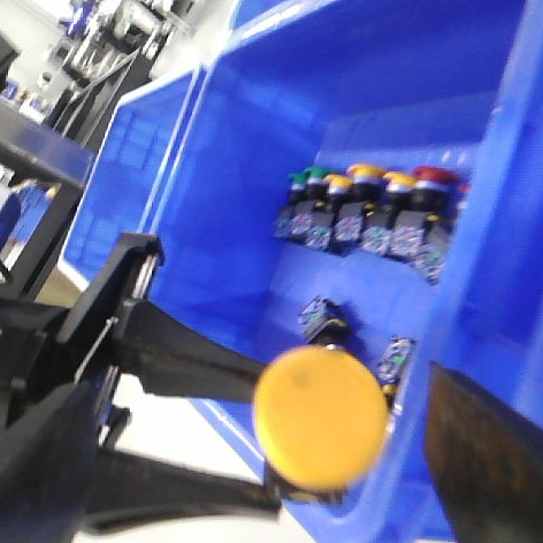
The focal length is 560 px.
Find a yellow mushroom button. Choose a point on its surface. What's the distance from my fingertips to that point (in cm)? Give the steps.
Where the fingertips would meet: at (259, 417), depth: about 11.7 cm
Yellow mushroom button: at (319, 402), depth: about 15.3 cm
Ahead = object depth - fingertip depth = 15.3 - 11.7 = 3.6 cm
Right of the fingertips: about 1.6 cm
Down from the fingertips: about 0.6 cm
Straight-line distance = sqrt(ahead^2 + right^2 + down^2) = sqrt(3.6^2 + 1.6^2 + 0.6^2) = 4.0 cm
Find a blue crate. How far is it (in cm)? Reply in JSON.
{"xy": [396, 74], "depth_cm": 48.9}
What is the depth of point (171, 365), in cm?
21.2
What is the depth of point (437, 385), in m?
0.110
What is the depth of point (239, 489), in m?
0.191
